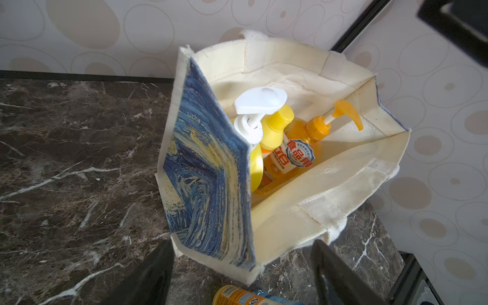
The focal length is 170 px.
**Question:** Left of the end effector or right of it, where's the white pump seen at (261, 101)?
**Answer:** right

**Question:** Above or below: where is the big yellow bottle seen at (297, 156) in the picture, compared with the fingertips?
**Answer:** above

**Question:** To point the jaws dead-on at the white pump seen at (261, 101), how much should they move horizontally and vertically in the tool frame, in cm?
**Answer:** 1.6 centimetres to the right; 6.1 centimetres up

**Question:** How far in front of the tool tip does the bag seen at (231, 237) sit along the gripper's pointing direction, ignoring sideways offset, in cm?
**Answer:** ~1.8 centimetres

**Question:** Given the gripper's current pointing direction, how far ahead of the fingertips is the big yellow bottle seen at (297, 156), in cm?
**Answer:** ~19.8 centimetres

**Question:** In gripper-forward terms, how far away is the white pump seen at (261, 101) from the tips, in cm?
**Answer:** ~7.7 centimetres

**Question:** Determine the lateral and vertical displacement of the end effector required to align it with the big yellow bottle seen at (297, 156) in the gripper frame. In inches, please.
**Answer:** 3.8 inches to the right; 2.0 inches down

